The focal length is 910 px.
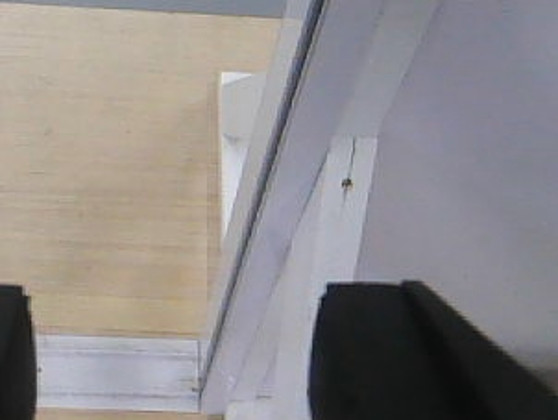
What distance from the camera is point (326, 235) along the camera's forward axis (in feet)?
2.039

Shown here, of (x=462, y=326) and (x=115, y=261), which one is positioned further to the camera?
(x=115, y=261)

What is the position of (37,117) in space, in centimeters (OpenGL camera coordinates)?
(-33.2, 12.6, -124.1)

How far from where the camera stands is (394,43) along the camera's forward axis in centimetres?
51.3

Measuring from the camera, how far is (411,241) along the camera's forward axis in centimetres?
74.2

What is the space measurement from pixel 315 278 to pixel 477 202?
0.475 ft

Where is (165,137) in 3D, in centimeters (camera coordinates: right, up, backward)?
(-15.6, 9.9, -126.3)

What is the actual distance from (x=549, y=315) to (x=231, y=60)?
2.088 ft

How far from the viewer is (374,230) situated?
0.718 meters

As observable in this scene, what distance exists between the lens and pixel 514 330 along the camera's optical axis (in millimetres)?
920

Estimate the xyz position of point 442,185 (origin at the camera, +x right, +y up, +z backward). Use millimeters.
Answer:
(115, 18, -669)

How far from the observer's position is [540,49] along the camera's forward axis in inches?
21.09

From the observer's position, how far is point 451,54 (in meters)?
0.533

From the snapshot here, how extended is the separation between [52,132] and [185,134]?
0.605 feet

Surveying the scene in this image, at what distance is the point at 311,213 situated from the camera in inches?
25.26

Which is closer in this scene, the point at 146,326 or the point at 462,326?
the point at 462,326

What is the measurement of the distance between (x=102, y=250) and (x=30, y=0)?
462 millimetres

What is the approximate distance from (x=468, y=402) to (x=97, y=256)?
108.6 cm

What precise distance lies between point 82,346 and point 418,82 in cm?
66.1

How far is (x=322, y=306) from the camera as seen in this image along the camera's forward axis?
0.123 m

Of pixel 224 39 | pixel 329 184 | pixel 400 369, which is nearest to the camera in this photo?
pixel 400 369

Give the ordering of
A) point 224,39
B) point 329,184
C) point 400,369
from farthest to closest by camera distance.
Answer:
point 224,39
point 329,184
point 400,369

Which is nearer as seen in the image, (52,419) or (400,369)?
(400,369)
